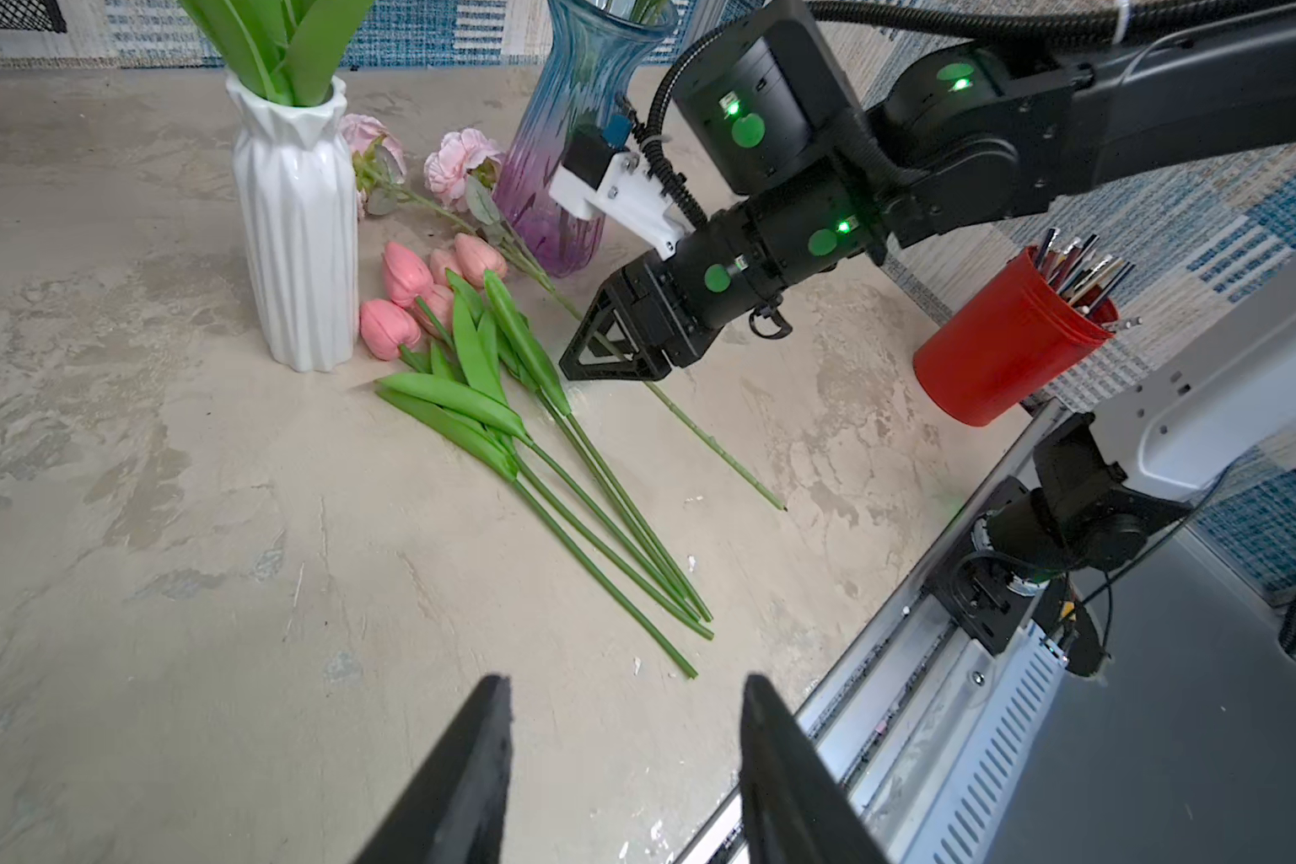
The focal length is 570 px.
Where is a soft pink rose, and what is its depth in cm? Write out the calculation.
Location: (468, 147)
Edge pixels: (438, 199), (487, 136)
Span in the image = √((487 − 438)² + (199 − 136)²) = 80 px
True span ≈ 7.0 cm
Distance from the camera = focal length × true span ÷ span in the image = 570 × 7.0 ÷ 80 = 49.9 cm
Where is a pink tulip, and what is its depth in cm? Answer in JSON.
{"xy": [389, 330], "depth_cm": 39.5}
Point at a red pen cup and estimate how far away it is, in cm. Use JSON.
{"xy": [1013, 337], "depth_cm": 55.5}
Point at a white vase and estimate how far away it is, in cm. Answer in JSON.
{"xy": [288, 158], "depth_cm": 27.7}
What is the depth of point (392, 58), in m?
0.674
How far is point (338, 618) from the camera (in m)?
0.313
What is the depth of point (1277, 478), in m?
0.592
